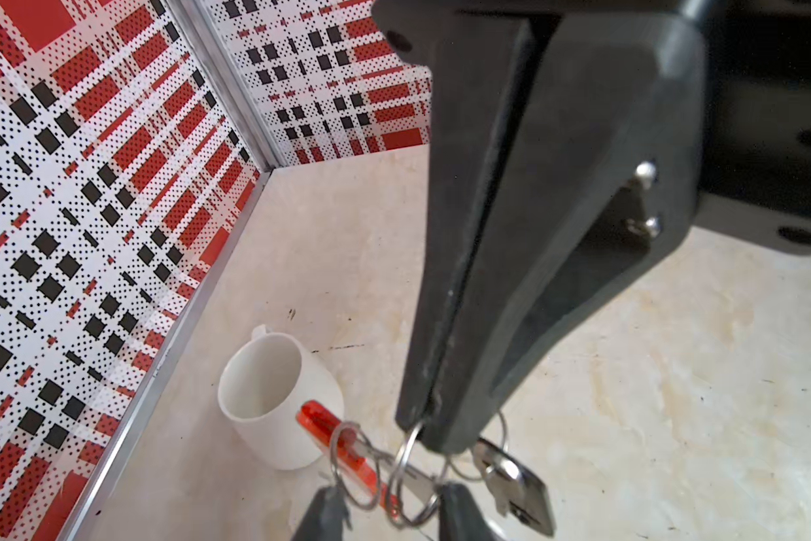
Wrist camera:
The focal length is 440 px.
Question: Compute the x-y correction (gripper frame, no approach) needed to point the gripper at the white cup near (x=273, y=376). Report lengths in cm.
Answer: Left 10.6 centimeters and down 19.3 centimeters

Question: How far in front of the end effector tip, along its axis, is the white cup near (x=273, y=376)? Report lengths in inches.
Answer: 10.5 inches

